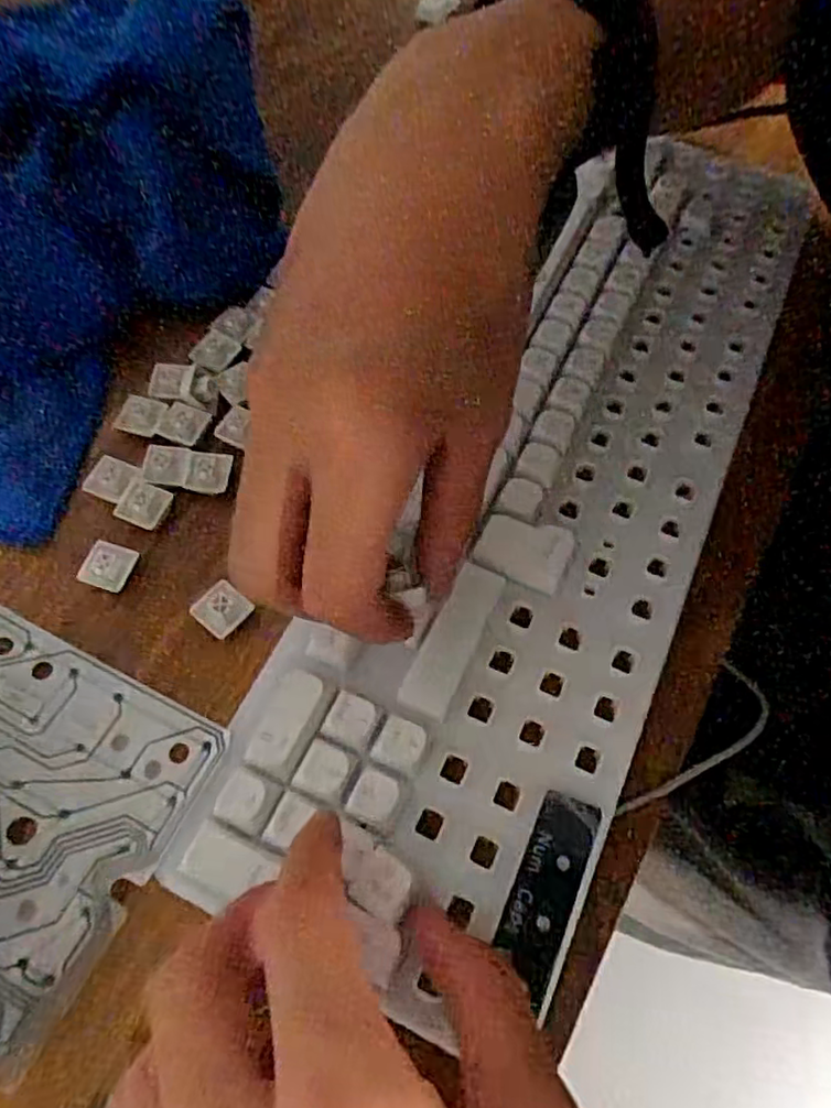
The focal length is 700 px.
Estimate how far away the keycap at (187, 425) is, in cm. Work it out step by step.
Endpoints: (162, 412), (204, 433)
Real size ~ 2.0 cm
Size in pixels = sqrt((204 - 162)**2 + (433 - 412)**2) = 47 px
Distance = focal length * real size / size in pixels = 700 * 2.0 / 47 = 29.8 cm
